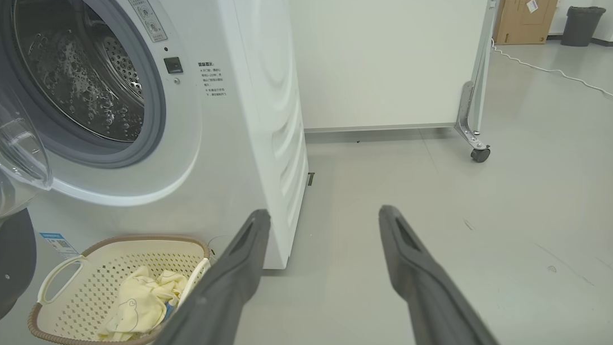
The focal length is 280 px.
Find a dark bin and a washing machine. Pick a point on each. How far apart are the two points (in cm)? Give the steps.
Dark bin: pixel (585, 16), depth ~ 230.6 cm
Washing machine: pixel (145, 68), depth ~ 39.6 cm
Gap in the image plane ~ 279.7 cm
Depth gap = 230.6 - 39.6 = 191.0 cm
Total distance = sqrt(gap in the image plane**2 + depth gap**2) = sqrt(279.7**2 + 191.0**2) = 338.7 cm
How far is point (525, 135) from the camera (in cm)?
111.1
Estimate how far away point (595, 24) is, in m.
2.330
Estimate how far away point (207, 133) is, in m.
0.435
